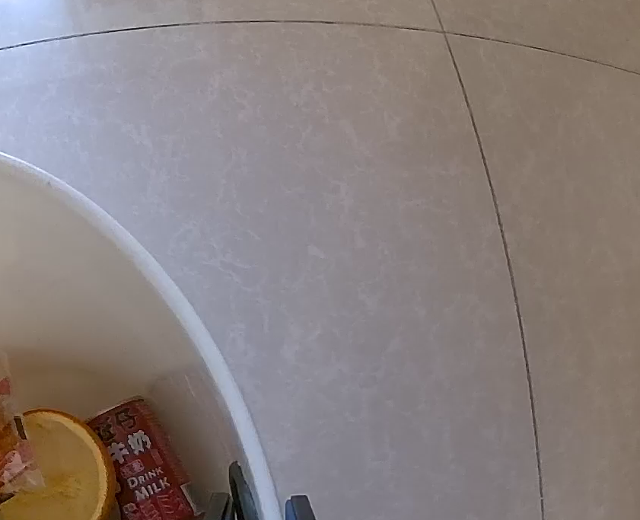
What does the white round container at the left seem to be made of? It seems to be made of smooth plastic.
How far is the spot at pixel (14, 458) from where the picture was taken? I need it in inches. 10 in
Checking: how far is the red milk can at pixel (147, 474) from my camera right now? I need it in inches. 11 in
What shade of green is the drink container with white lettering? The drink container is not green; it is red.
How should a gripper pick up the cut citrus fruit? It should grip the fruit gently by the rind so that the soft flesh isn't squashed.
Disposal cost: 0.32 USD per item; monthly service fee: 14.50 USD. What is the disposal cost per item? The disposal cost is 0.32 USD per item.
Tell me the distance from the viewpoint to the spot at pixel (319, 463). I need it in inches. 13 in
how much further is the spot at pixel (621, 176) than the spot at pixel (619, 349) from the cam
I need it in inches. 3 in
